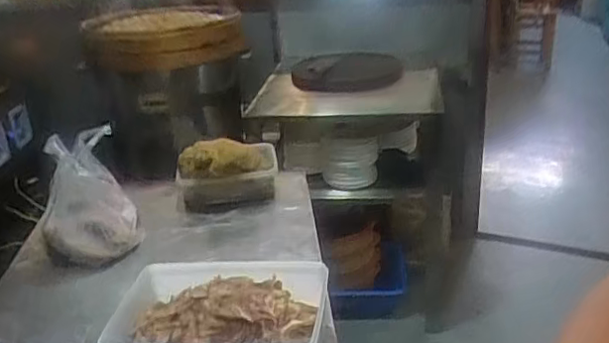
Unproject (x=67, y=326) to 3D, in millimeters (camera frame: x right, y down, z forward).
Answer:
(-401, 263, 1029)

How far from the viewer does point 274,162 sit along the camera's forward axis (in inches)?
58.50

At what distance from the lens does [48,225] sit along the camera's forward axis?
1251mm

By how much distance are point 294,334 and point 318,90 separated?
1.59m

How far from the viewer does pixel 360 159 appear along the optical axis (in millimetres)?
2113

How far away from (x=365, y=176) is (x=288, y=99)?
0.40m

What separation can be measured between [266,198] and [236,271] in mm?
488

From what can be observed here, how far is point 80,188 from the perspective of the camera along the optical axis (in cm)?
122.9

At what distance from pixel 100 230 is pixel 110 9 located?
970 mm

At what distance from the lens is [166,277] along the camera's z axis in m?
0.97

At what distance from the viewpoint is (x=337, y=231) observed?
2.26 meters

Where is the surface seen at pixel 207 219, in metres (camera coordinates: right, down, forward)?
(-0.213, 0.106, 1.337)

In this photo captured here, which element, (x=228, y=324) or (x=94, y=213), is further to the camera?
(x=94, y=213)

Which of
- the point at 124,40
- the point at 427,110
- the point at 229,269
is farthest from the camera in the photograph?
the point at 427,110

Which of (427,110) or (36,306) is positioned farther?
(427,110)

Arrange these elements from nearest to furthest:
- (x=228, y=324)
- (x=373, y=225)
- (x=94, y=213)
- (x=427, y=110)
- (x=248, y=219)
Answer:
(x=228, y=324), (x=94, y=213), (x=248, y=219), (x=427, y=110), (x=373, y=225)

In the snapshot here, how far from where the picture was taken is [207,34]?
2011 millimetres

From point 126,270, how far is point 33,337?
231 mm

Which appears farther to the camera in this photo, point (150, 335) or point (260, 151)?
point (260, 151)

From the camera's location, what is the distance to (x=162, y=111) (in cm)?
209.8

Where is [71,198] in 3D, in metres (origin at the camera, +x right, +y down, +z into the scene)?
(-0.476, 0.056, 1.242)

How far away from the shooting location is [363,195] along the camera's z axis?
85.59 inches

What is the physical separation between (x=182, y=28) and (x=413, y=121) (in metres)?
0.85
